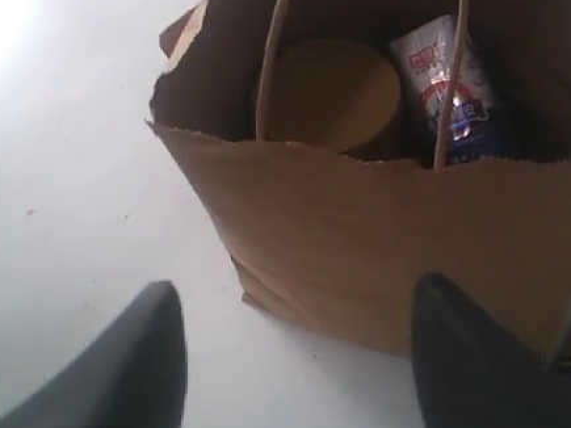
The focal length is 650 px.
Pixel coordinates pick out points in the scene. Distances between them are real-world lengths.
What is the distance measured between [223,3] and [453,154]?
0.16 metres

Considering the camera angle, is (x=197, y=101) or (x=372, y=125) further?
(x=372, y=125)

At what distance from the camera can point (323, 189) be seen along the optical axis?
0.26 m

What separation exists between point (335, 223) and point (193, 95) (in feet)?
0.31

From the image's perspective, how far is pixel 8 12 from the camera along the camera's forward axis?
28.10 inches

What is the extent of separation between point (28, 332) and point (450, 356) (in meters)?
0.48

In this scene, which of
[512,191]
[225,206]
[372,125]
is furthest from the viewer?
[372,125]

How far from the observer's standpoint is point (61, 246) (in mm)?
550

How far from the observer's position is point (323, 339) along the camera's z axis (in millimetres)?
482

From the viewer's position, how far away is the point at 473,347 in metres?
0.09

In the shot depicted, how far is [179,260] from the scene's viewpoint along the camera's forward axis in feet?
1.74

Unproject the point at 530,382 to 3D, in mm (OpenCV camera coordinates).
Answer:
(30, 20, 82)

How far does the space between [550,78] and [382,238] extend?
0.20 meters

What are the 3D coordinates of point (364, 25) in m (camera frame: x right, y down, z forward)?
(0.052, -0.125, 0.420)

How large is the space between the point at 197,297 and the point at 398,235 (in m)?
0.26

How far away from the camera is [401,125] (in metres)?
0.39

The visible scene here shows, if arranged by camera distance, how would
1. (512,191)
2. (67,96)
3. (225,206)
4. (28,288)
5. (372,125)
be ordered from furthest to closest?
(67,96), (28,288), (372,125), (225,206), (512,191)

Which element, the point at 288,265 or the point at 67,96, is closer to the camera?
the point at 288,265

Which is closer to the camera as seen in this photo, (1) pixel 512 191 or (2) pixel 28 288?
(1) pixel 512 191

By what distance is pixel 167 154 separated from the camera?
1.922ft

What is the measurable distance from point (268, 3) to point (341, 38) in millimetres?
65

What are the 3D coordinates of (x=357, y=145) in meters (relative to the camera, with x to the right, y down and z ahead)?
(0.041, -0.039, 0.368)

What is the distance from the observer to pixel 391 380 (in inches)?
18.19
